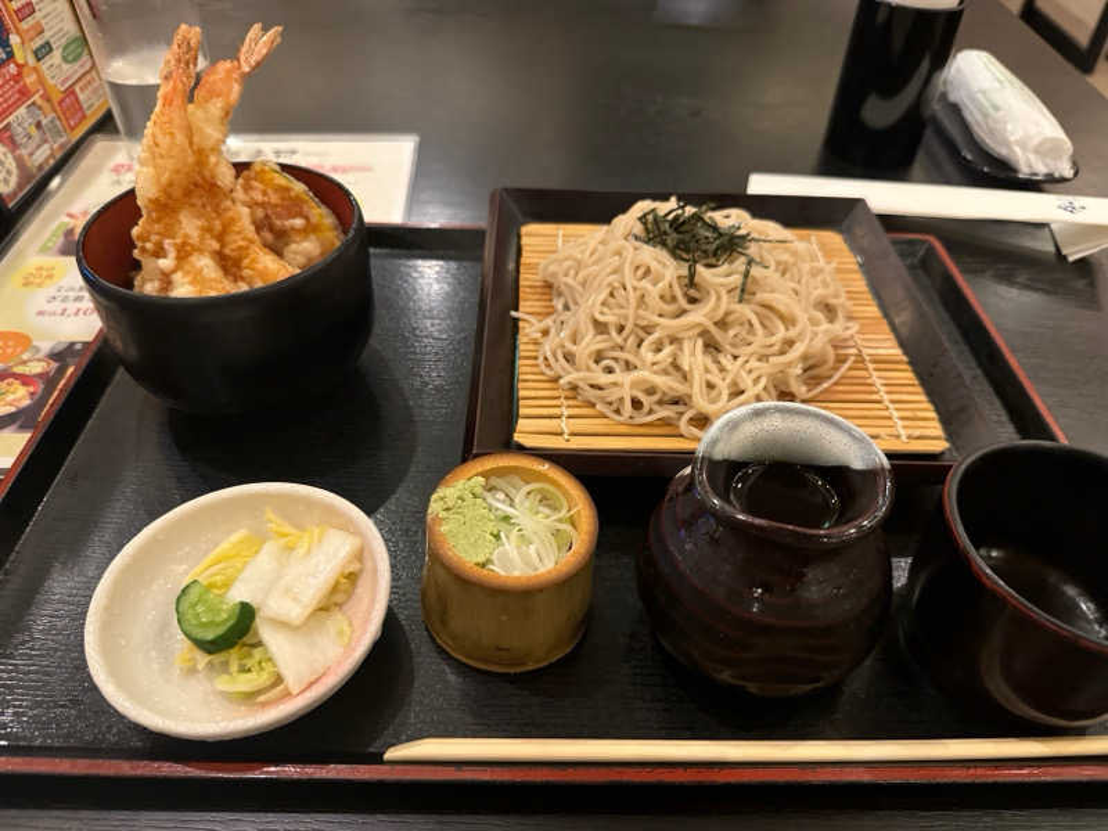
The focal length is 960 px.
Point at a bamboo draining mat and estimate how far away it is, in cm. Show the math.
Pixel: (849, 398)
Endpoints: (521, 360), (920, 385)
Apparent span = √((920 - 521)² + (385 - 360)²) = 400 px
True span ≈ 17.8 cm
Depth = focal length × true span / apparent span = 960 × 17.8 / 400 = 42.7 cm
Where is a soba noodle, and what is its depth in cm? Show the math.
Pixel: (693, 327)
Endpoints: (532, 322), (856, 327)
Apparent span = √((856 - 532)² + (327 - 322)²) = 324 px
True span ≈ 15.3 cm
Depth = focal length × true span / apparent span = 960 × 15.3 / 324 = 45.3 cm
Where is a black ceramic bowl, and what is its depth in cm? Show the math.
Pixel: (238, 323)
Endpoints: (100, 315), (369, 320)
Apparent span = √((369 - 100)² + (320 - 315)²) = 269 px
True span ≈ 10.6 cm
Depth = focal length × true span / apparent span = 960 × 10.6 / 269 = 37.8 cm
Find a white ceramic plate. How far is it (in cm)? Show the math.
Pixel: (151, 615)
Endpoints: (93, 679), (370, 521)
Apparent span = √((370 - 93)² + (679 - 521)²) = 319 px
True span ≈ 11.1 cm
Depth = focal length × true span / apparent span = 960 × 11.1 / 319 = 33.4 cm
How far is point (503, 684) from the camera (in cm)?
34.2
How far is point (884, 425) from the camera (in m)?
0.416
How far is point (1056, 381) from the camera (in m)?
0.473
